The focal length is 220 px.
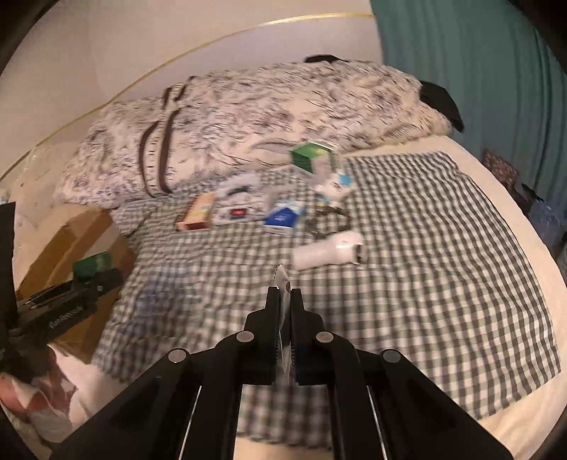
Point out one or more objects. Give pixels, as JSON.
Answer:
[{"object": "flat white sachet", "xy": [282, 279]}]

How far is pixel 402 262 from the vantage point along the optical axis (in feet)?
0.866

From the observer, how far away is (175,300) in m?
0.303

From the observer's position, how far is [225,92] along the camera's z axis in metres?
0.651

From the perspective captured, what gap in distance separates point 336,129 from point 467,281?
462 mm

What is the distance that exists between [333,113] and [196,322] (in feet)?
1.871

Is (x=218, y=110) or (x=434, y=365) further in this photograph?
(x=218, y=110)

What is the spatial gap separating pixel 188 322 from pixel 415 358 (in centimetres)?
28.3

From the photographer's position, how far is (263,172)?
0.547m

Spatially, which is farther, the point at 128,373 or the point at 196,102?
the point at 196,102

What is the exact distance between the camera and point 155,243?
0.429m

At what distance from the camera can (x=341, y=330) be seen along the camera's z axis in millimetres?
222

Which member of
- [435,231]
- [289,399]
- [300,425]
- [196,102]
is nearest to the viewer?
[300,425]

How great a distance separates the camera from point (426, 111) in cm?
50.9

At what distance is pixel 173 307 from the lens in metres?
0.292

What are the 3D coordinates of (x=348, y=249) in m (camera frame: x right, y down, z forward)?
(0.083, 0.016, 0.270)

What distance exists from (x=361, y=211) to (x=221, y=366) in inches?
13.68

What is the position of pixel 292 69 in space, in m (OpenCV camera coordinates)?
(0.034, -0.603, 0.618)
